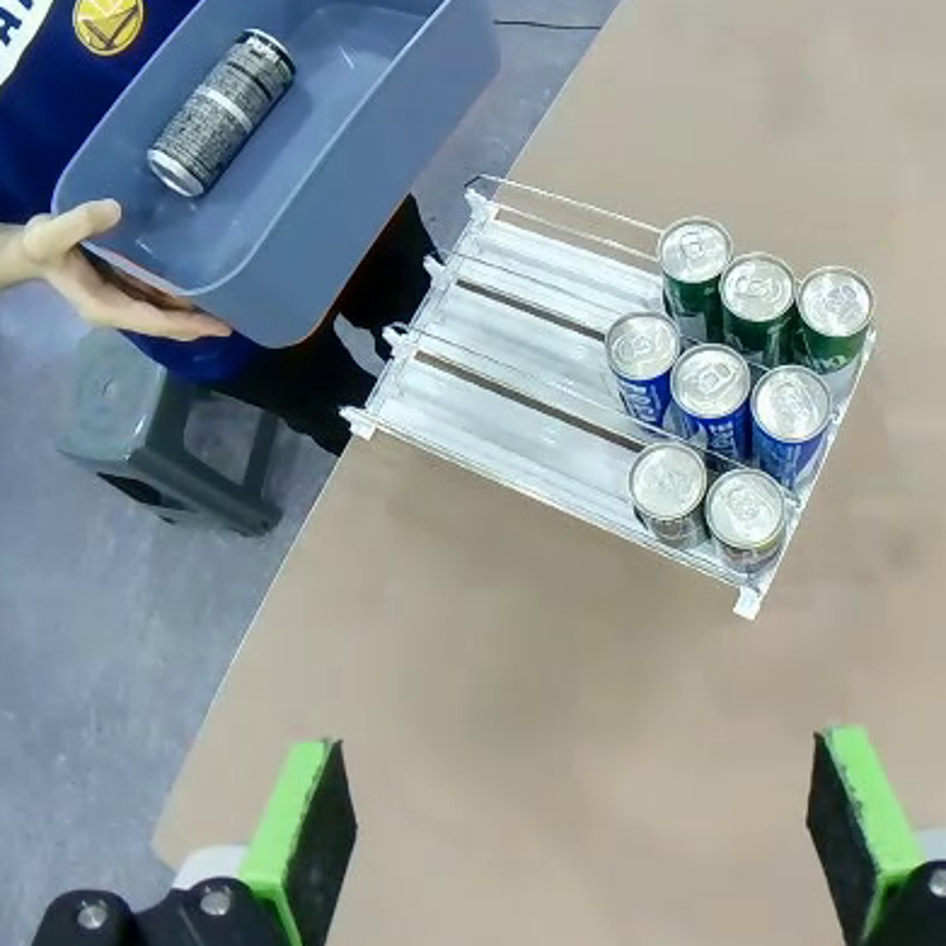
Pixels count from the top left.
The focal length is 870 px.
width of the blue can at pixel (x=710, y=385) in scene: 4.5 cm
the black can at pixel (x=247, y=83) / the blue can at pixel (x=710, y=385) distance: 38.9 cm
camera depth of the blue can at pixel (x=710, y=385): 55.2 cm
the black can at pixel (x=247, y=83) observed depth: 54.7 cm
